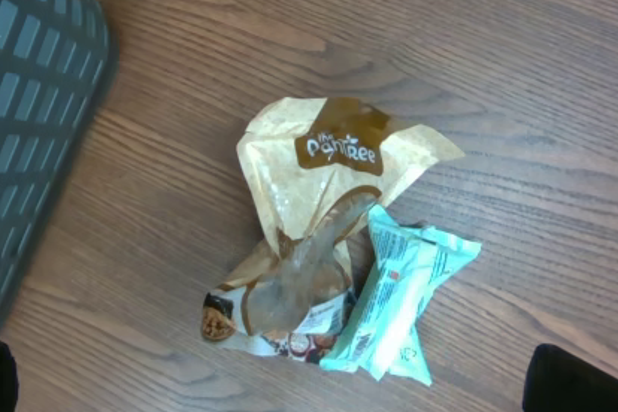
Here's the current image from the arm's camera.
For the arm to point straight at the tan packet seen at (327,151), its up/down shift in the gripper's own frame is 36 mm down.
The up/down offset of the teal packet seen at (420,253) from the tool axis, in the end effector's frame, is 107 mm down.
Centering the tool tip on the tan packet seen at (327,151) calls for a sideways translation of 40 mm right.
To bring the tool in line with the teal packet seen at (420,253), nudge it right.
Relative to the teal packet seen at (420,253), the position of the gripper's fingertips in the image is lower.
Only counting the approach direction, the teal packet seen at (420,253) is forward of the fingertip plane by 214 mm.
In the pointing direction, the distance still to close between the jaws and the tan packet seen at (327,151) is 224 mm.
